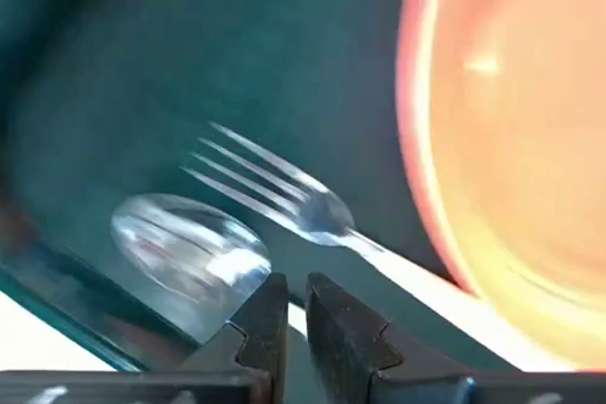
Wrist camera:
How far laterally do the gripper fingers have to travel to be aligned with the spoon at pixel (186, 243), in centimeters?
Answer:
Left: 4 centimeters
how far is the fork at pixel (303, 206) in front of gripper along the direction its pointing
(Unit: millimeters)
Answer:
Roughly 67 millimeters
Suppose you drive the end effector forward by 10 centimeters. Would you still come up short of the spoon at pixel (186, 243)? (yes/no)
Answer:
No
